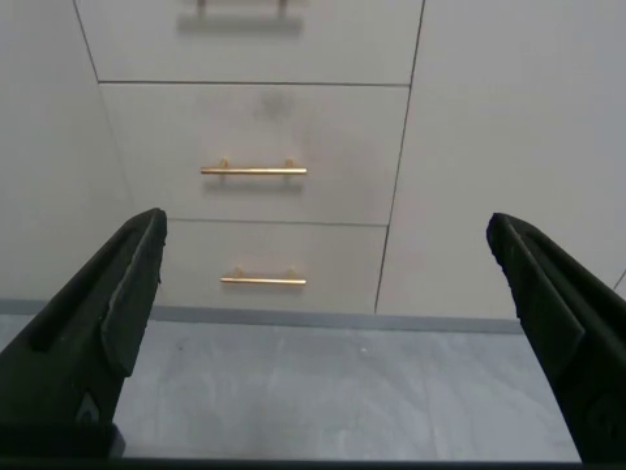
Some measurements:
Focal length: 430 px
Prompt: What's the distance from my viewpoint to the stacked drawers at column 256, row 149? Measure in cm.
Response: 61.7 cm.

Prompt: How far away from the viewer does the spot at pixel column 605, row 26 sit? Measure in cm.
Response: 50.8 cm.

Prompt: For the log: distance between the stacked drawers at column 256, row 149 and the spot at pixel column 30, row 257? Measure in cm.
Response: 52.3 cm.

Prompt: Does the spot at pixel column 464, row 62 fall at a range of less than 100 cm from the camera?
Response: Yep.

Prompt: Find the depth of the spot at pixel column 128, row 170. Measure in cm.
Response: 64.5 cm.

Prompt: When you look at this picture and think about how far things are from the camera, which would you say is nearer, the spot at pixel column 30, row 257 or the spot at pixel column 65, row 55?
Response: The spot at pixel column 65, row 55.

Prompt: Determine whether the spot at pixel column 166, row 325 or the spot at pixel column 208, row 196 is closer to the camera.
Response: The spot at pixel column 208, row 196.

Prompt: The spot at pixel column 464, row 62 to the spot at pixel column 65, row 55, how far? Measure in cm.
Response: 50.6 cm.

